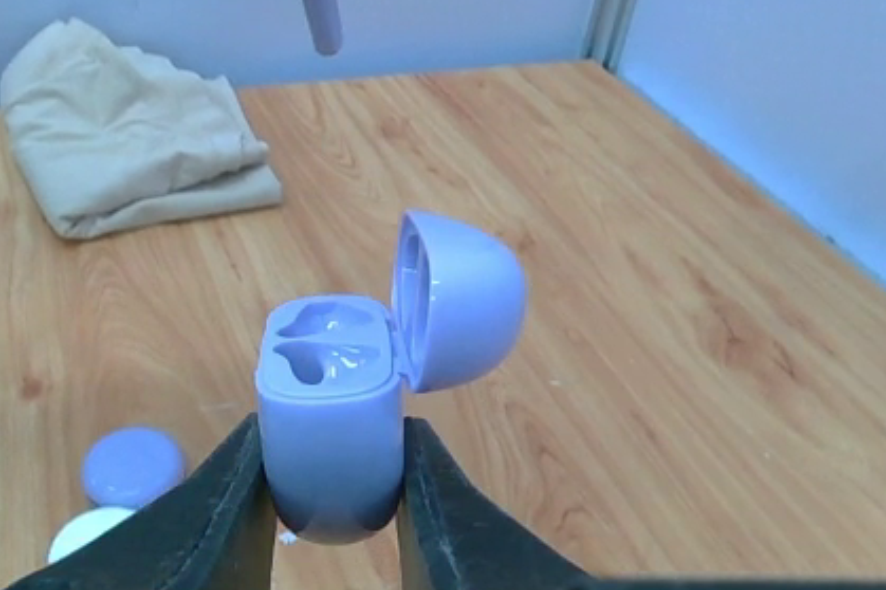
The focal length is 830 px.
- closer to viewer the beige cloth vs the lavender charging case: The lavender charging case.
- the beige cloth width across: 18.3 centimetres.
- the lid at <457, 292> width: 2.0 centimetres.
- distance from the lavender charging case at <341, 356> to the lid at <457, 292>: 2.0 centimetres.
